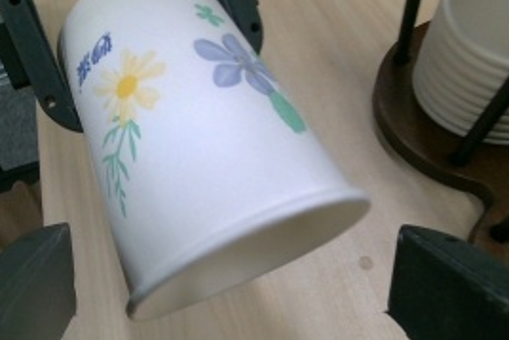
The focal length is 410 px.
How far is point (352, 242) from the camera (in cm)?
18.9
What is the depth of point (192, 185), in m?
0.079
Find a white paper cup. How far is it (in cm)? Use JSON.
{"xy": [230, 196], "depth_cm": 7.6}
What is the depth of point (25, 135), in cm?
115.9
